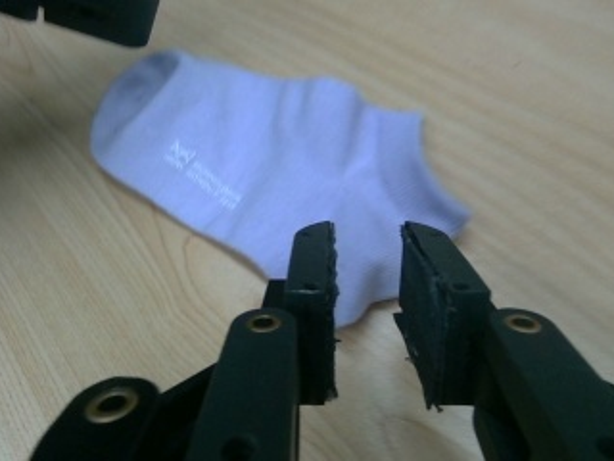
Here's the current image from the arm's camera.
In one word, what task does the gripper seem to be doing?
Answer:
Grasping
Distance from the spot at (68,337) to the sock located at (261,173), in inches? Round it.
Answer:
4
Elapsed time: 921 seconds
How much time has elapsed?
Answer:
The elapsed time is 921 seconds.
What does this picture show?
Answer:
A black two-jawed gripper is held over a pale lavender ankle sock lying on a light wood-grain surface.
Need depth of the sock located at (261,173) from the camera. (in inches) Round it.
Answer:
7
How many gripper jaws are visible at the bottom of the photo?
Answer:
Two jaws
